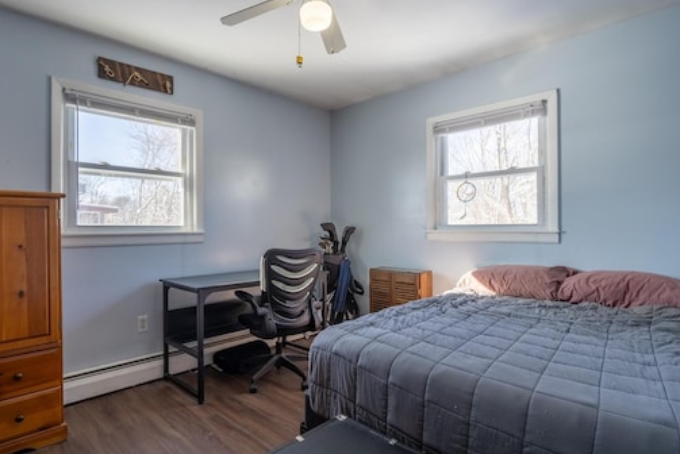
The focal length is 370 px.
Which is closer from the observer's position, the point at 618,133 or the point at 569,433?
the point at 569,433

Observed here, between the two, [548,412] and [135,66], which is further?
[135,66]

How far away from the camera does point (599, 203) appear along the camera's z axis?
2736 mm

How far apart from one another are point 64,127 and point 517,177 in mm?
3456

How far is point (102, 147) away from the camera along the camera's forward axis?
8.96 feet

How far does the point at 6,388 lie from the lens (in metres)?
1.83

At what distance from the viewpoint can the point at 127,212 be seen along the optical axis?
9.42 ft

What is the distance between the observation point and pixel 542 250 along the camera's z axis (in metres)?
2.97

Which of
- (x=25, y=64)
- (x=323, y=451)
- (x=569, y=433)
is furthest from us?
(x=25, y=64)

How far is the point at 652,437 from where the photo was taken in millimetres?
977

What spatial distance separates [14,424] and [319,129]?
3.63 metres

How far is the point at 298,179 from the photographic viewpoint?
13.5 feet

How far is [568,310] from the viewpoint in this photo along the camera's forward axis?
7.41 feet

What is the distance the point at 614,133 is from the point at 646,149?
0.22 meters

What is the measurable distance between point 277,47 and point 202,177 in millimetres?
1245

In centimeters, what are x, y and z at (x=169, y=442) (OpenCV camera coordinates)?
(-95, 119, 202)

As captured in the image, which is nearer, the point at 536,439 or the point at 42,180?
the point at 536,439

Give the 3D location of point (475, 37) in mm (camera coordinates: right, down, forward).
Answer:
(989, -1398, 2809)

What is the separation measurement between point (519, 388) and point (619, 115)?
236 centimetres

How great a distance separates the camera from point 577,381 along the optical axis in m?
1.26

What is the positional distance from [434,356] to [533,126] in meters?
2.38

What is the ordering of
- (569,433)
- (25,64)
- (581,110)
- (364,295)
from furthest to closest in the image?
(364,295)
(581,110)
(25,64)
(569,433)

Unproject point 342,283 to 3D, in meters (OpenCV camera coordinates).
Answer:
(0.02, 0.58, 3.84)
